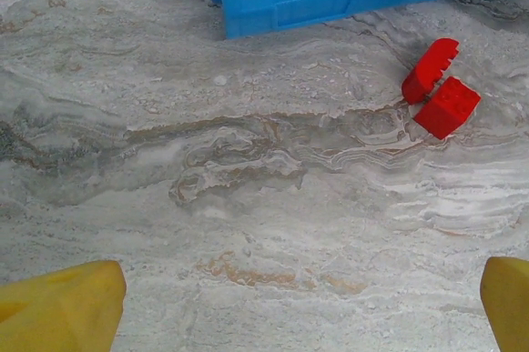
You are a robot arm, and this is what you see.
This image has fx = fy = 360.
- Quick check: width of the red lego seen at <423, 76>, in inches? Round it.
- approximately 1 in
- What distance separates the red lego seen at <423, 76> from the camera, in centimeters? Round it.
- approximately 30 cm
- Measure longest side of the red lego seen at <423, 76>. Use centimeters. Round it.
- approximately 7 cm
